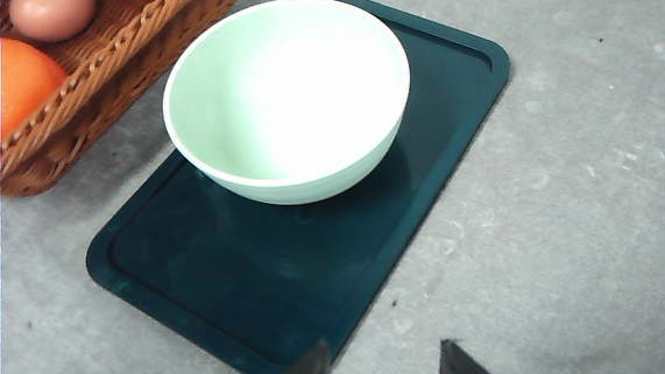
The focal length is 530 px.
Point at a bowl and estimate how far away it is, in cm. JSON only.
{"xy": [285, 99], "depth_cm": 34.0}
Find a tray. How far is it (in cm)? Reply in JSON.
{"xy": [257, 281], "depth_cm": 29.7}
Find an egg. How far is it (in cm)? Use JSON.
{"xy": [44, 13], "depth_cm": 36.4}
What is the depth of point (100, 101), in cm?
33.8
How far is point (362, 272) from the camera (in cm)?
29.5
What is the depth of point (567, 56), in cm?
36.4
